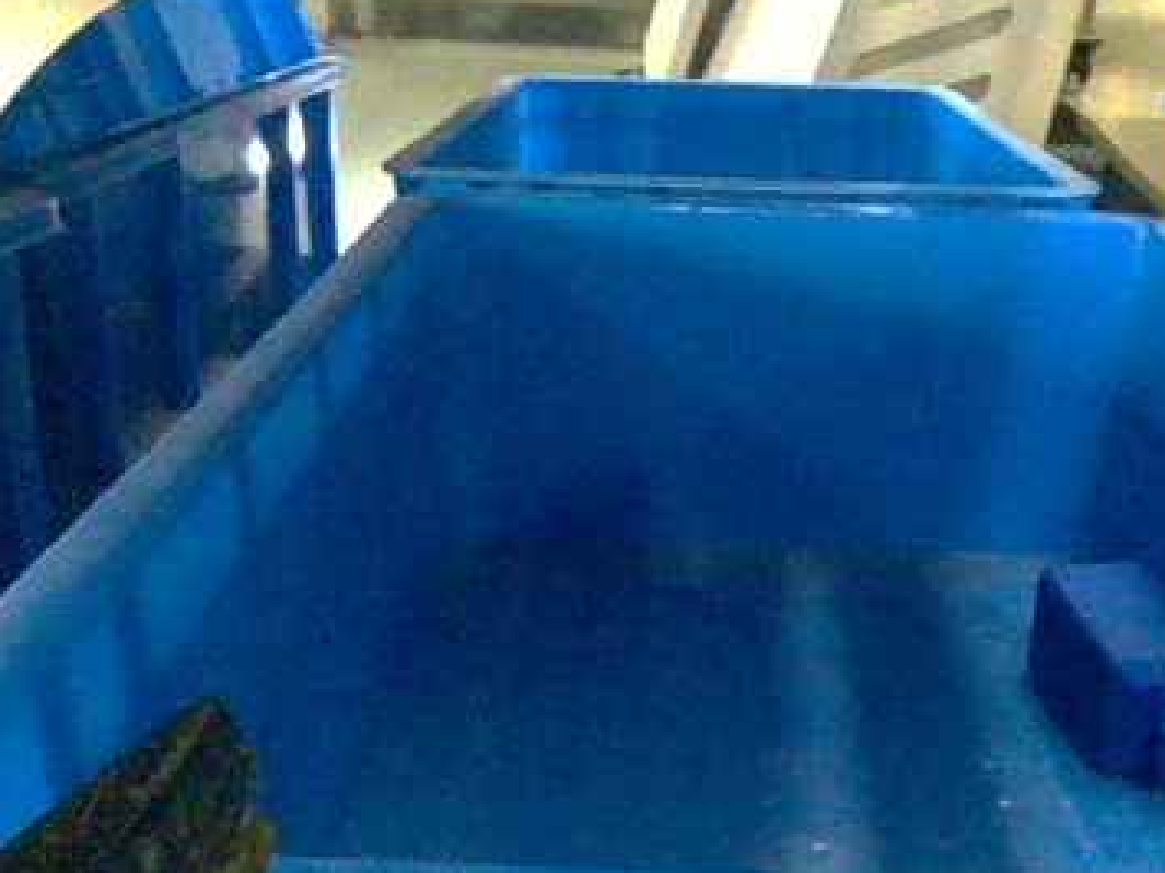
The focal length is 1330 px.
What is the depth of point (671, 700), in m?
0.483
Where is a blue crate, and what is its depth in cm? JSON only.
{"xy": [890, 146], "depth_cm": 94.8}
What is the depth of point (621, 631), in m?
0.521
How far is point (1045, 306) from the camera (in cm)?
54.5
